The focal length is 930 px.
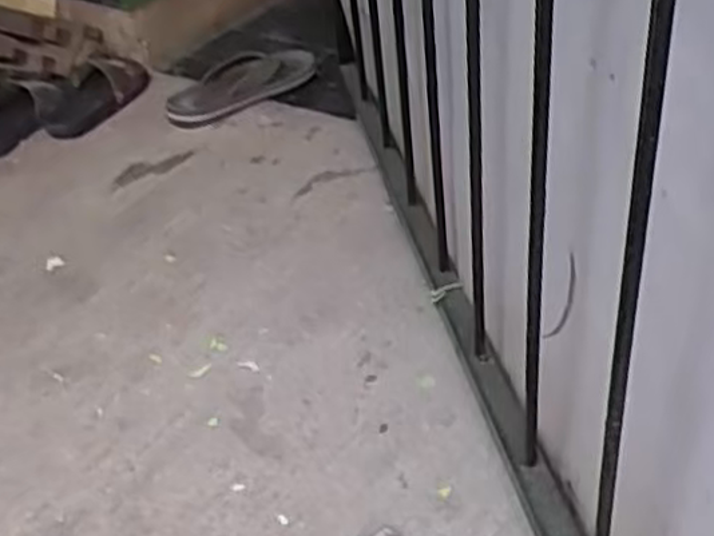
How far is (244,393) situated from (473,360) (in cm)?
28.0

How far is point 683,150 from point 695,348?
0.13 meters

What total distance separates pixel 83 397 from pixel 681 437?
717 millimetres

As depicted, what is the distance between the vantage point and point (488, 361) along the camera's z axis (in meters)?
0.89

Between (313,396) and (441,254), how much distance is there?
23.9 centimetres

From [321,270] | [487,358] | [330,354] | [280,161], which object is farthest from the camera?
[280,161]

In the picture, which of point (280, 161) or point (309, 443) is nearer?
point (309, 443)

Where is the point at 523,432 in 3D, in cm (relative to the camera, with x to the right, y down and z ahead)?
(15.2, 15.0, 83.6)

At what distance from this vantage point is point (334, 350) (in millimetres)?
1077

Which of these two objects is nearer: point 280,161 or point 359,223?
point 359,223

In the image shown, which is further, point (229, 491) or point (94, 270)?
point (94, 270)

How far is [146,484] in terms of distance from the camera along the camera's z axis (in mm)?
950

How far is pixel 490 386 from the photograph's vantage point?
87.8 cm

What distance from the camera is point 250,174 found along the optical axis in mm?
1411

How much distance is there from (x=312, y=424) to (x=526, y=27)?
17.82 inches

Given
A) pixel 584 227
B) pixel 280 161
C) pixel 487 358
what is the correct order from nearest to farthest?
pixel 584 227
pixel 487 358
pixel 280 161

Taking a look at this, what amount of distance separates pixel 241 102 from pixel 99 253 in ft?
1.36

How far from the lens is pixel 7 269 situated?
1311 millimetres

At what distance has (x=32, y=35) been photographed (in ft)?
5.95

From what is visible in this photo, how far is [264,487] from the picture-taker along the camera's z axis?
3.025ft

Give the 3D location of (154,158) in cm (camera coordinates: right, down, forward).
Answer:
(-31.3, -16.9, 149.2)

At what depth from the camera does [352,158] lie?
142.4 cm

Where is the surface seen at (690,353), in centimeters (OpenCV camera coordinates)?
(20.9, 5.3, 57.1)
